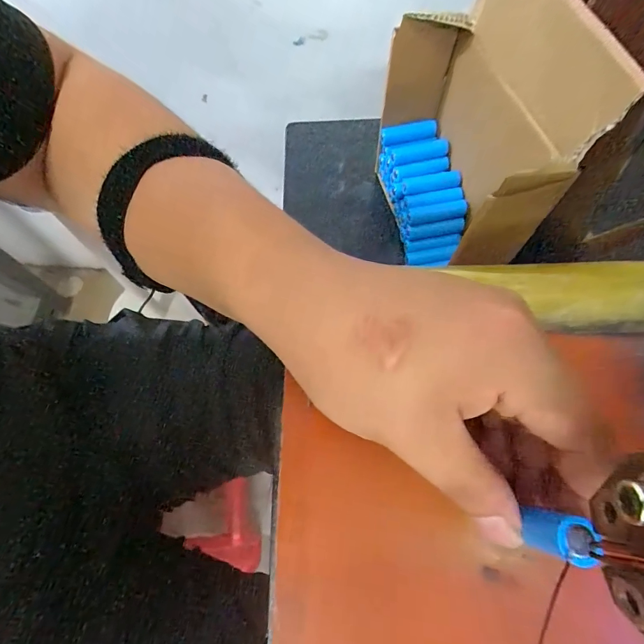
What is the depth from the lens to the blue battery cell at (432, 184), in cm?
32.9
